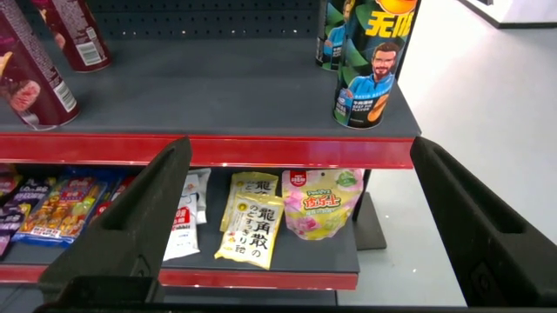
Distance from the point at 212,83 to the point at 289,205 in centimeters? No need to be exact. Approximately 34 cm.
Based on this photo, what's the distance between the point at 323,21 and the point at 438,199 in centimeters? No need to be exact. Approximately 39 cm.
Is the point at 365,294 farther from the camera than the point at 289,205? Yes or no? Yes.
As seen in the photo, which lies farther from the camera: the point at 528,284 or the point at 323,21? The point at 323,21.
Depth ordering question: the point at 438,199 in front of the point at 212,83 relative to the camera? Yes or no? Yes.
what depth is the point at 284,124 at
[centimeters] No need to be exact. Approximately 37 cm.
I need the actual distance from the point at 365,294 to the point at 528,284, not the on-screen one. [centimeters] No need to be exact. Approximately 130 cm.
